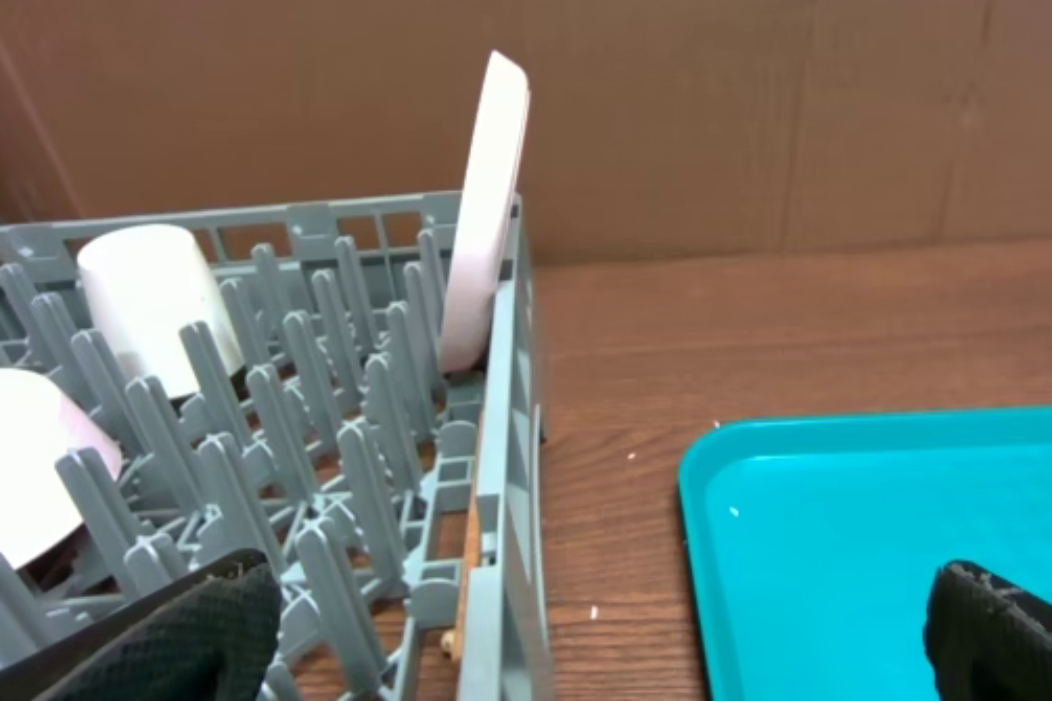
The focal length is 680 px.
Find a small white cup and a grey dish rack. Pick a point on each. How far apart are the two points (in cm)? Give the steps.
Small white cup: at (151, 289), depth ≈ 36.7 cm
Grey dish rack: at (220, 490), depth ≈ 25.8 cm
Gap across the image ≈ 13.2 cm
Depth gap = 36.7 − 25.8 = 10.9 cm
Total distance = √(gap across the image² + depth gap²) = √(13.2² + 10.9²) = 17.1 cm
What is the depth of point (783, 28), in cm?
52.4
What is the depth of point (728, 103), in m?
0.554
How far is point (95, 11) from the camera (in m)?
0.511
